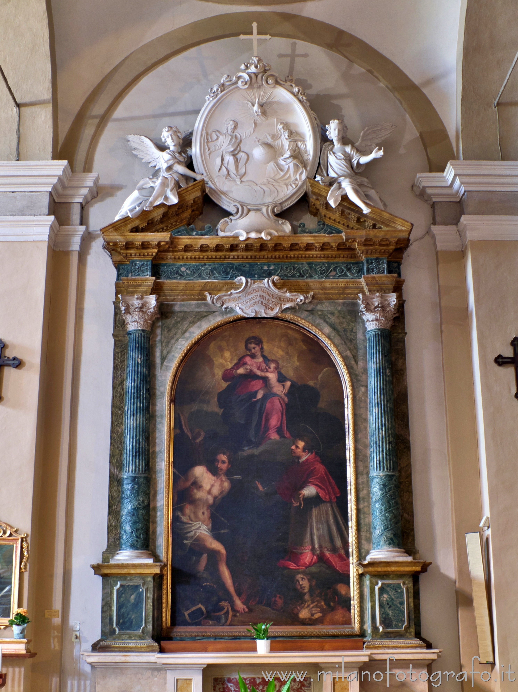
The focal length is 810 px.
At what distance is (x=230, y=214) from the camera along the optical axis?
30.0 ft

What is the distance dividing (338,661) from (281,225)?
4503 millimetres

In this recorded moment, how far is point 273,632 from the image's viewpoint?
7.81 metres

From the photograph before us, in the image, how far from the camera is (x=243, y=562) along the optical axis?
26.4 ft

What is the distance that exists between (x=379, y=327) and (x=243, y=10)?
417 centimetres

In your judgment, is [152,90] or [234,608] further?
[152,90]

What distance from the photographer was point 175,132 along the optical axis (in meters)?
8.99

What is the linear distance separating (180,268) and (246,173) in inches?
51.7

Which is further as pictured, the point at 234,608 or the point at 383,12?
the point at 383,12

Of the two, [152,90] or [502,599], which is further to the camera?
[152,90]

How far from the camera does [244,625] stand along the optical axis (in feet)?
25.8

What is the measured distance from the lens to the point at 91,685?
7.67m

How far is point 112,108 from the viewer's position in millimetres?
9461

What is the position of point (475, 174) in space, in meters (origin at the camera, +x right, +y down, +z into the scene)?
(2.37, -1.87, 8.85)

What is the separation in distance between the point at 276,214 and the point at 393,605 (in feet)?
14.1

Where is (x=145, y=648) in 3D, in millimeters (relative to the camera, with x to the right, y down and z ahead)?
(-1075, 2853, 7625)

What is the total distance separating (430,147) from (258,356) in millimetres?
3173

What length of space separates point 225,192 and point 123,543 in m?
3.93

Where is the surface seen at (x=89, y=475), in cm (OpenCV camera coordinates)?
(-176, 135, 840)

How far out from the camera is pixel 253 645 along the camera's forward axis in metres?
7.71

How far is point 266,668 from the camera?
7492mm
